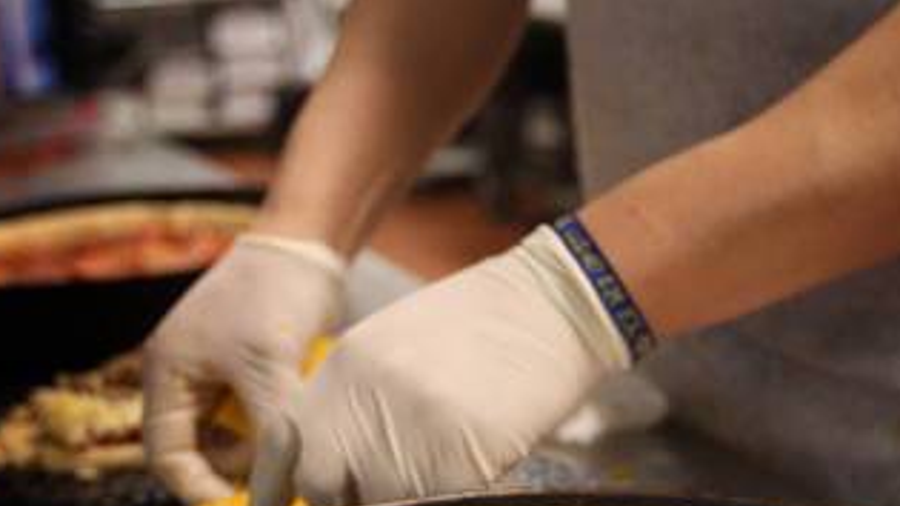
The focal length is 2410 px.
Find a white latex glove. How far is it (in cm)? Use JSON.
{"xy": [444, 387], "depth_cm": 87.8}
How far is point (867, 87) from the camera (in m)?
0.870
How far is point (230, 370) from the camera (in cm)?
101.8
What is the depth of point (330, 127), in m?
1.152
